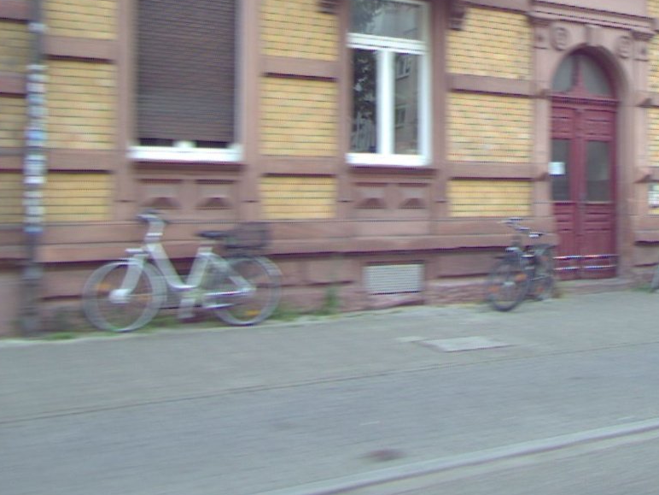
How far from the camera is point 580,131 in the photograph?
1180 centimetres

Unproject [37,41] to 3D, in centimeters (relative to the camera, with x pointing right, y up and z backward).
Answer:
(-279, 191, -820)

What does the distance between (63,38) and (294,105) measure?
8.35ft

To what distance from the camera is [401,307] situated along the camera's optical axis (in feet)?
32.0

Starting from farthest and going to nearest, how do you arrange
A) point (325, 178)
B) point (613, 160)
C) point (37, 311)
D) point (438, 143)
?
point (613, 160), point (438, 143), point (325, 178), point (37, 311)

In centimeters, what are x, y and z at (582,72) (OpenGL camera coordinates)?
(393, 261, -1260)

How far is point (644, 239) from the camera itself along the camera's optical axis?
12.0 m

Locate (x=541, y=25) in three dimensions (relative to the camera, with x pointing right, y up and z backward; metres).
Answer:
(2.89, 2.89, -11.01)

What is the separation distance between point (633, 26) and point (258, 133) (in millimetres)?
5983

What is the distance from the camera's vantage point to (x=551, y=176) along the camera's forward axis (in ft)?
44.0

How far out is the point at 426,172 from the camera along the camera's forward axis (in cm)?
1036

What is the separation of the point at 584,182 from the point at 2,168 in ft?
27.5

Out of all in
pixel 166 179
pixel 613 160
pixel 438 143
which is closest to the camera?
pixel 166 179

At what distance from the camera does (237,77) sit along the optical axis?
9249mm

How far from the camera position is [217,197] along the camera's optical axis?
362 inches

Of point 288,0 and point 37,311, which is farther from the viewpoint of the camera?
point 288,0

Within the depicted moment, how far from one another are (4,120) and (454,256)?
211 inches

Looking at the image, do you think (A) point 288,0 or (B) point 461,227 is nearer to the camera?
(A) point 288,0

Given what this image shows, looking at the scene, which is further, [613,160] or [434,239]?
[613,160]

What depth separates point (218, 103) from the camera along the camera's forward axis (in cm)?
928

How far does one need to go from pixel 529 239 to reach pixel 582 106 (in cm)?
243

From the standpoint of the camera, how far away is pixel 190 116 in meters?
9.12

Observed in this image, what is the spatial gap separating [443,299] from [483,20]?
11.5 ft
